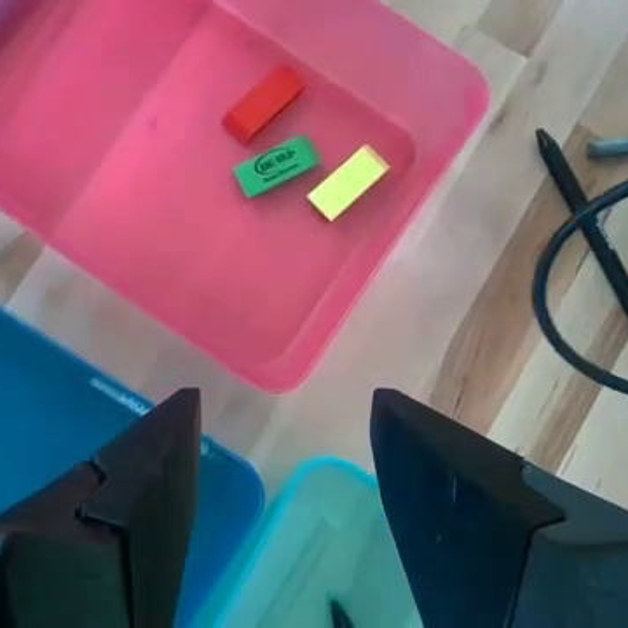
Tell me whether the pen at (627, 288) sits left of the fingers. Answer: No
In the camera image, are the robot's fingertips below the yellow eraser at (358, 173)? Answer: Yes.
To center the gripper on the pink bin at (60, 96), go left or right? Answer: Left, that's it.
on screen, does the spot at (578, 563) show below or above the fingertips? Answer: In the image, the spot at (578, 563) is below the fingertips.
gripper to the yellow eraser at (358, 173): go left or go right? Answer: Easy: right.
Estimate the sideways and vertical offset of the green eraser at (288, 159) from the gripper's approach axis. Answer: Move the gripper 0.6 inches right and 1.2 inches up.
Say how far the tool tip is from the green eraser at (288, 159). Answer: It measures 9.5 inches.
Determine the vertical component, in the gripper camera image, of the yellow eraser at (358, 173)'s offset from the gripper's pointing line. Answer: Roughly 0.9 inches up.
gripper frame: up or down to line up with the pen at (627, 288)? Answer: In the gripper's frame, the vertical direction toward the pen at (627, 288) is down.
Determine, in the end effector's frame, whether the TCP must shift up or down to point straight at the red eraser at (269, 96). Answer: In the gripper frame, pointing straight at the red eraser at (269, 96) requires the gripper to move up.
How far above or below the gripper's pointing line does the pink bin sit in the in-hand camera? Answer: Around 2.6 inches up, I think.
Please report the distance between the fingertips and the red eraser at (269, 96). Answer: roughly 10.3 inches
